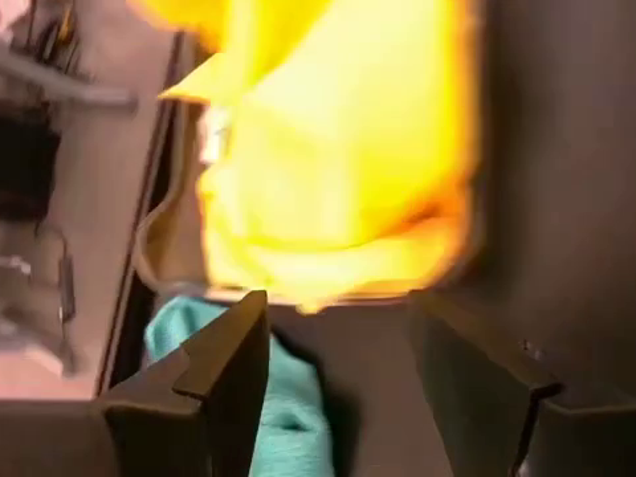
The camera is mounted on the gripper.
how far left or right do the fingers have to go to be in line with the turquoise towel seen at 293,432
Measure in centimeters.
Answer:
Probably 1.4 centimeters left.
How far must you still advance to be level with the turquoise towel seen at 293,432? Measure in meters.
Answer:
About 0.094 meters, forward only.
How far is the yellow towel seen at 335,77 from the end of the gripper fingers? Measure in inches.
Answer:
Around 3.5 inches, I'd say.
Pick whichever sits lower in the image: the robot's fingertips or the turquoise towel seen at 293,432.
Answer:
The turquoise towel seen at 293,432 is lower in the image.
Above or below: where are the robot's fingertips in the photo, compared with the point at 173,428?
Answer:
In the photo, the robot's fingertips are above the point at 173,428.
